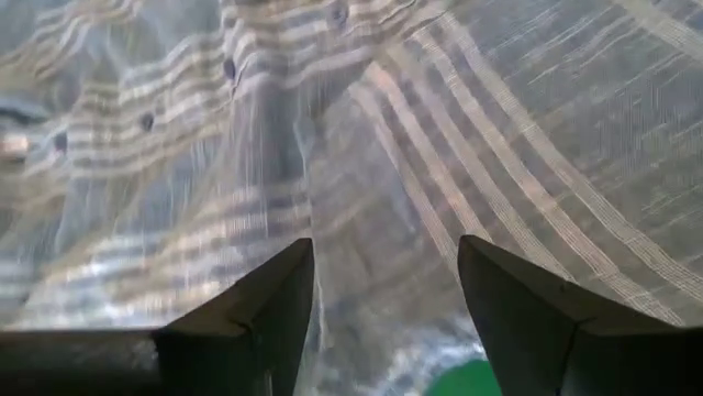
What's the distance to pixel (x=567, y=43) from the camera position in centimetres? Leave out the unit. 17.0
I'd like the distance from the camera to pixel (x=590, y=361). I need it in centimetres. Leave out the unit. 5.5
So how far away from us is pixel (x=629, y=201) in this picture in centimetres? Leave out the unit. 14.0
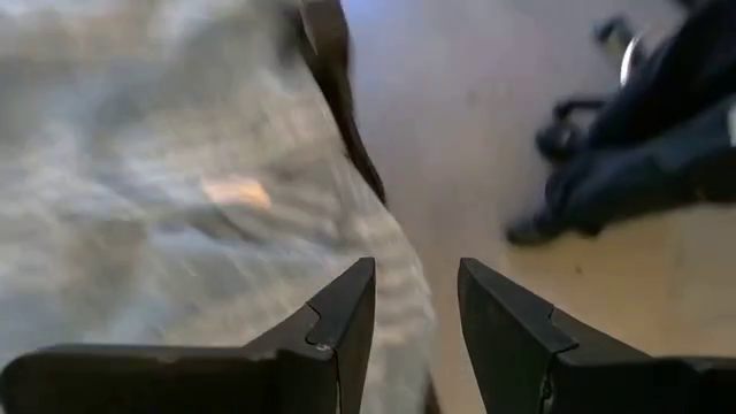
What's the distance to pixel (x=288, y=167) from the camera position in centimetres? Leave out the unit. 24.7
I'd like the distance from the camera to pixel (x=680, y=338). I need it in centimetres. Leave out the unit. 104.5
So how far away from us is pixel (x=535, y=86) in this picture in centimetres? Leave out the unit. 114.2
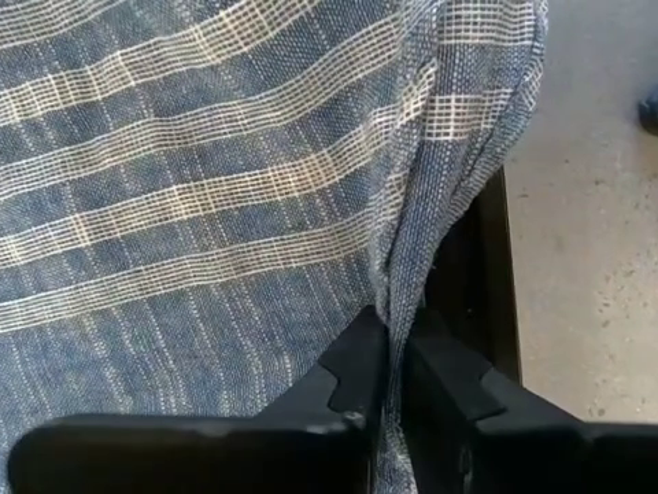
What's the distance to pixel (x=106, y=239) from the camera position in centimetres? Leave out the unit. 12.8
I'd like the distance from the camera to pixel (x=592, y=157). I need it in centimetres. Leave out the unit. 77.6
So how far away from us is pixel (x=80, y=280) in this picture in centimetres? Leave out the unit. 13.1
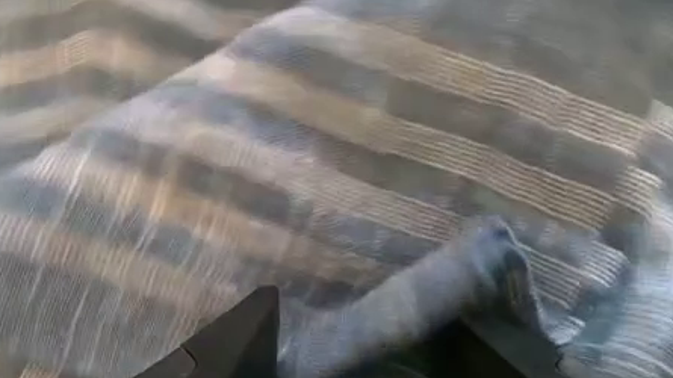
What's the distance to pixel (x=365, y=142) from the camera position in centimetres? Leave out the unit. 11.2
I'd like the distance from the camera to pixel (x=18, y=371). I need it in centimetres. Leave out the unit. 10.4
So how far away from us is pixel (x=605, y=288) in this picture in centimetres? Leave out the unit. 10.4
